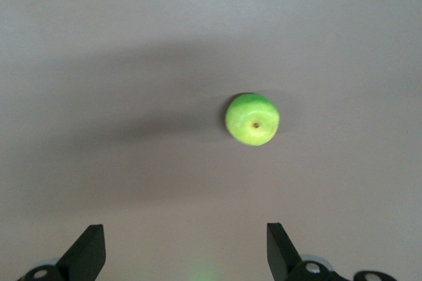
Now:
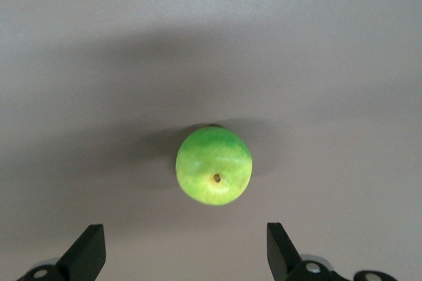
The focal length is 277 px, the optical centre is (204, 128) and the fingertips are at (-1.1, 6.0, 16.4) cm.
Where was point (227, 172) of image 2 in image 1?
[263, 121]
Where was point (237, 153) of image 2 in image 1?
[270, 109]
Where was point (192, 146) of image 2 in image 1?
[239, 103]
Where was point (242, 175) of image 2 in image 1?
[272, 124]
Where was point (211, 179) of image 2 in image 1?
[252, 126]
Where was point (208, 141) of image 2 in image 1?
[250, 100]
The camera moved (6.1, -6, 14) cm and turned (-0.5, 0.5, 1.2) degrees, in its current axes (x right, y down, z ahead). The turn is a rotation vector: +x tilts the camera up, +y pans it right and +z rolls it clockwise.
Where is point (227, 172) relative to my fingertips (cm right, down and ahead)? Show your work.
In image 1: (263, 121)
Lens distortion: small
Corrected for the turn = (263, 121) rotated by (0.5, -0.5, -1.2) degrees = (260, 117)
Parallax in y = 117 - 172 = -55 px
Pixels from centre = 117 - 128 = -11 px
Depth = (focal length * move down - pixels from centre * move ahead) / parallax = (277 * (-6) - (-11) * 14) / (-55) = (-1662 - (-154)) / (-55) = -1508 / (-55) = 27.4 cm
Right of the camera = (x - centre x) * depth / focal length = (227 - 204) * 27.4 / 277 = 2.3 cm
Down from the camera = (y - centre y) * depth / focal length = (172 - 128) * 27.4 / 277 = 4.4 cm
Offset = (right, down, depth) - fingertips = (2.3, 4.4, 27.4) - (-1.1, 6.0, 16.4) = (3.4, -1.6, 11.0) cm
Between the fingers? no
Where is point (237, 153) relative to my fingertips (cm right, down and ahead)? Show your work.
In image 1: (270, 109)
Lens distortion: small
Corrected for the turn = (270, 109) rotated by (0.5, -0.5, -1.2) degrees = (267, 105)
Parallax in y = 105 - 153 = -48 px
Pixels from centre = 105 - 128 = -23 px
Depth = (focal length * move down - pixels from centre * move ahead) / parallax = (277 * (-6) - (-23) * 14) / (-48) = (-1662 - (-322)) / (-48) = -1340 / (-48) = 27.9 cm
Right of the camera = (x - centre x) * depth / focal length = (237 - 204) * 27.9 / 277 = 3.3 cm
Down from the camera = (y - centre y) * depth / focal length = (153 - 128) * 27.9 / 277 = 2.5 cm
Offset = (right, down, depth) - fingertips = (3.3, 2.5, 27.9) - (-1.1, 6.0, 16.4) = (4.4, -3.5, 11.5) cm
Between the fingers? no
